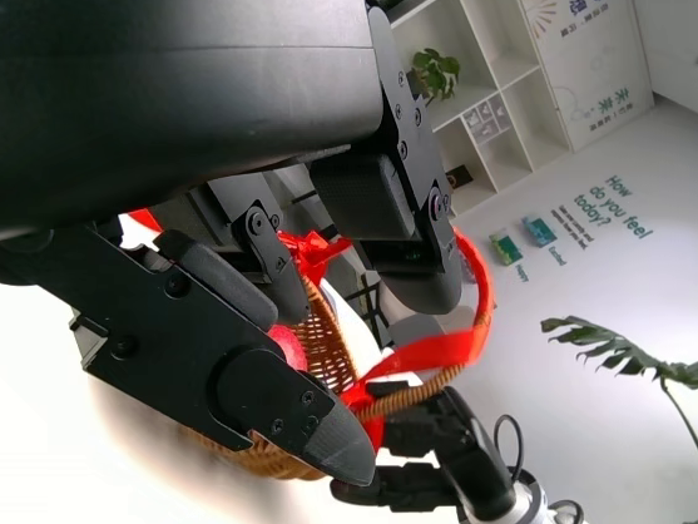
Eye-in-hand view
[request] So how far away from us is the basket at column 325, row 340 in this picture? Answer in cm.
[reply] approximately 44 cm
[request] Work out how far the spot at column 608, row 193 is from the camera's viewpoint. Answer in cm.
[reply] approximately 352 cm
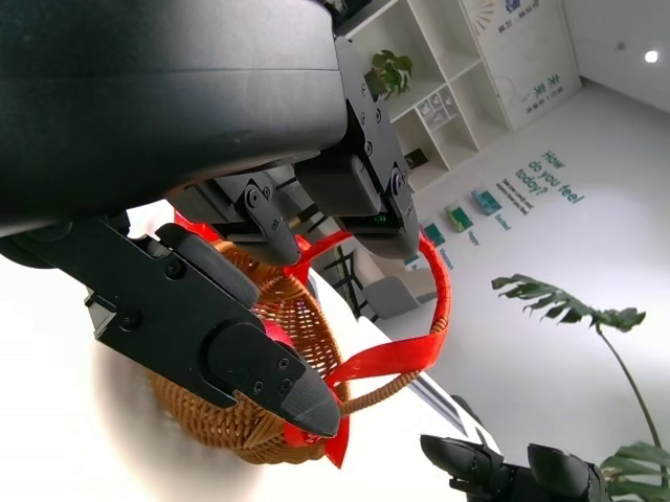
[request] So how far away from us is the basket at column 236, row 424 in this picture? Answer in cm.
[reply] approximately 28 cm
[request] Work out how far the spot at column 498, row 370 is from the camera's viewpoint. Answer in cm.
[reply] approximately 276 cm
